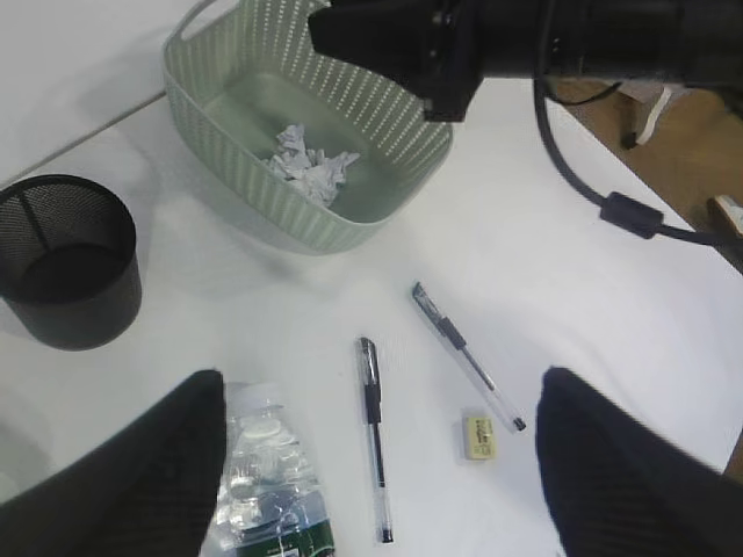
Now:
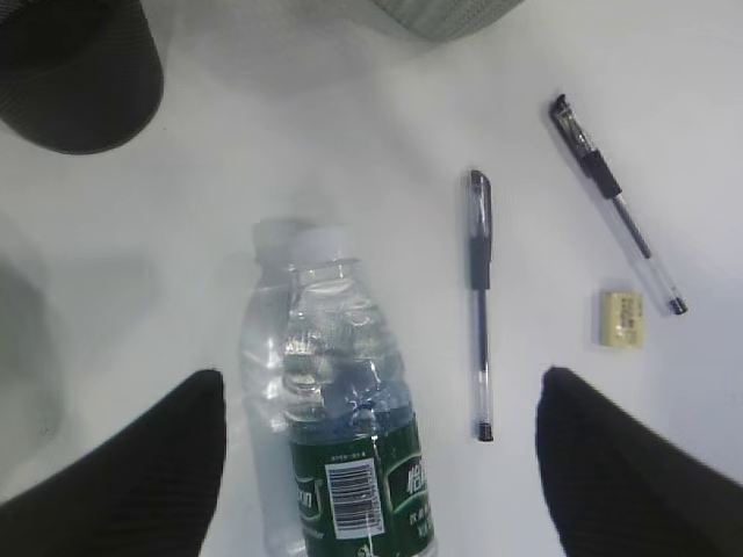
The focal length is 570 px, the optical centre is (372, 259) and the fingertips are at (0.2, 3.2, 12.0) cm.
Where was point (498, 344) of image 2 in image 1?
[391, 465]
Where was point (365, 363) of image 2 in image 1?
[291, 487]
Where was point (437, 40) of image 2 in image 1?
[330, 253]
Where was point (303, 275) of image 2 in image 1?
[242, 422]
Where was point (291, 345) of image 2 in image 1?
[235, 475]
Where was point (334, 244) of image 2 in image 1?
[264, 396]
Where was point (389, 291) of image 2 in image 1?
[306, 431]
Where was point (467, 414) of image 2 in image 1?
[371, 523]
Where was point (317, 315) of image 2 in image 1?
[253, 452]
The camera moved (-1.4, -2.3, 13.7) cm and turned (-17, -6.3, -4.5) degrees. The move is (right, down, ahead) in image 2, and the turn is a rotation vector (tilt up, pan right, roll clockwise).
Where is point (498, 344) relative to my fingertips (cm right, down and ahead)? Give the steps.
Match in image 1: (391, 465)
Lens distortion: small
Without the rotation = (391, 465) rotated by (17, 6.3, 4.5) degrees = (443, 292)
Parallax in x = 443 - 498 = -55 px
Pixels from centre = 443 - 372 = 71 px
Depth = (focal length × move right - pixels from centre × move ahead) / parallax = (570 × (-1.4) - 71 × 13.7) / (-55) = (-798 - 972.7) / (-55) = -1770.7 / (-55) = 32.2 cm
Right of the camera = (x - centre x) × depth / focal length = (498 - 372) × 32.2 / 570 = 7.1 cm
Down from the camera = (y - centre y) × depth / focal length = (344 - 259) × 32.2 / 570 = 4.8 cm
From the fingertips = (right, down, depth) - fingertips = (7.1, 4.8, 32.2) - (0.2, 3.2, 12.0) = (6.9, 1.6, 20.2) cm
Between the fingers? no
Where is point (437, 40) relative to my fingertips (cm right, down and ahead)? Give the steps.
Match in image 1: (330, 253)
Lens distortion: small
Without the rotation = (330, 253) rotated by (17, 6.3, 4.5) degrees = (400, 77)
Parallax in x = 400 - 437 = -37 px
Pixels from centre = 400 - 372 = 28 px
Depth = (focal length × move right - pixels from centre × move ahead) / parallax = (570 × (-1.4) - 28 × 13.7) / (-37) = (-798 - 383.6) / (-37) = -1181.6 / (-37) = 31.9 cm
Right of the camera = (x - centre x) × depth / focal length = (437 - 372) × 31.9 / 570 = 3.6 cm
Down from the camera = (y - centre y) × depth / focal length = (40 - 259) × 31.9 / 570 = -12.3 cm
From the fingertips = (right, down, depth) - fingertips = (3.6, -12.3, 31.9) - (0.2, 3.2, 12.0) = (3.4, -15.5, 19.9) cm
Between the fingers? no
